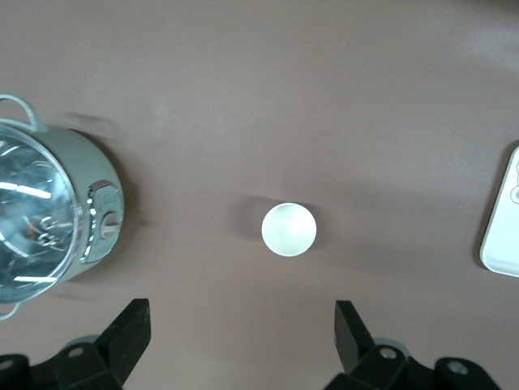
Operator: The round appliance near (62, 203) is the target. How far do I shift sideways and vertically to align?
[a] right 29.7 cm, then down 2.7 cm
[b] right 29.7 cm, then up 2.7 cm
[c] left 29.7 cm, then up 2.7 cm
[d] left 29.7 cm, then down 2.7 cm
Robot: [c] left 29.7 cm, then up 2.7 cm
Operator: 10 cm forward along the gripper axis — would that still leave it short of the round appliance near (62, 203)?
[a] Yes
[b] No
Robot: [a] Yes
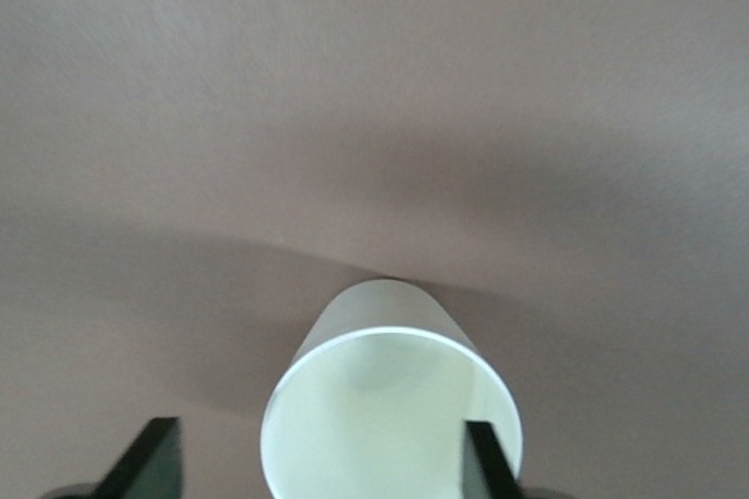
Operator: 4 cm forward along the gripper axis — would that still leave it short of the cup?
[a] Yes
[b] No
Robot: [a] Yes
